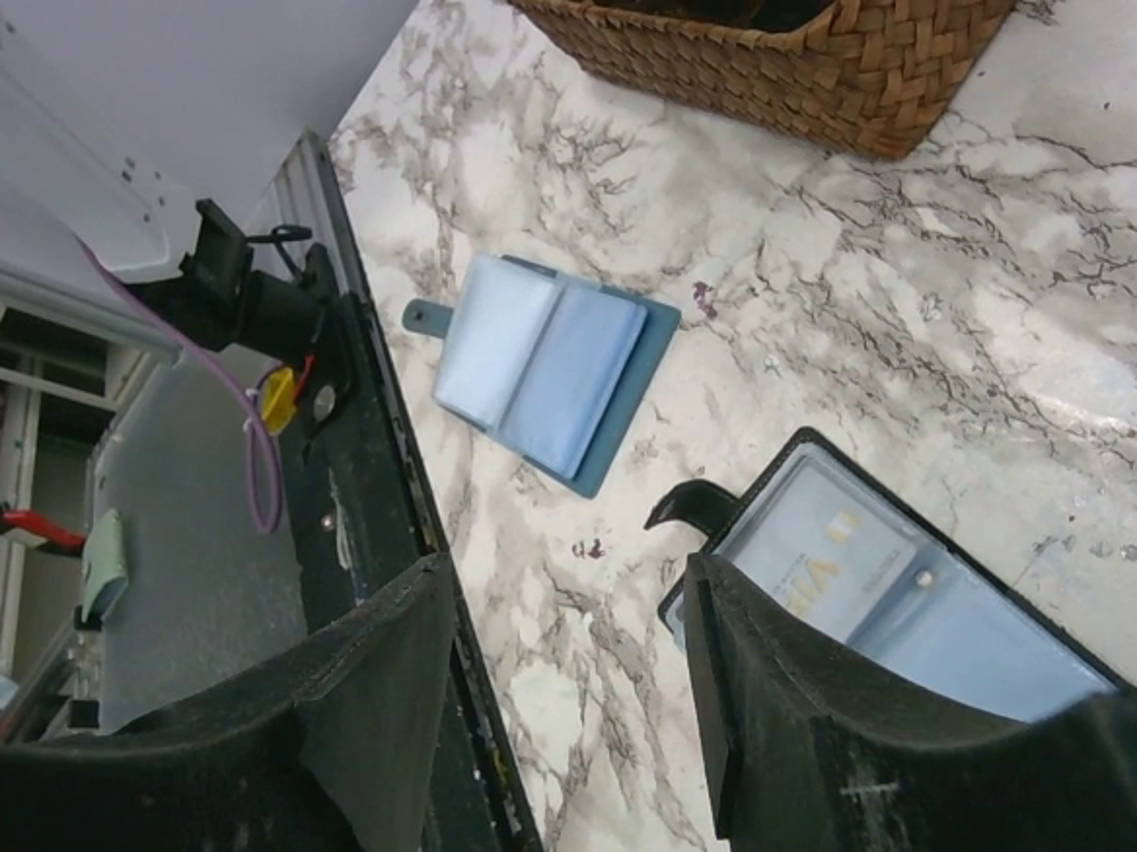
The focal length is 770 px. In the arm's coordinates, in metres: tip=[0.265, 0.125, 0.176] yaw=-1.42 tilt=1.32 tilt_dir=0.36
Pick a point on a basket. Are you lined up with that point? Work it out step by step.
Basket: pixel (861, 78)
Where the gripper would land if it went straight down: (892, 658)
Offset right in the picture ≈ 0.041 m (as if seen from straight overhead; perspective puts the point's pixel left of the landing spot)
Offset up in the picture ≈ 0.199 m
Picture right, in the arm's axes = (cos(yaw), sin(yaw)) = (cos(-1.42), sin(-1.42)) = (0.150, -0.989)
Picture up, in the arm's axes = (-sin(yaw), cos(yaw)) = (0.989, 0.150)
Move = offset right × picture right + offset up × picture up = 0.041 × (0.150, -0.989) + 0.199 × (0.989, 0.150) = (0.203, -0.011) m
Goal = tip + move = (0.265, 0.125) + (0.203, -0.011) = (0.468, 0.114) m
Distance to move = √(0.203² + (-0.011)²) = 0.203 m
Lined up (within 0.02 m)? 0.203 ≥ 0.02, so no
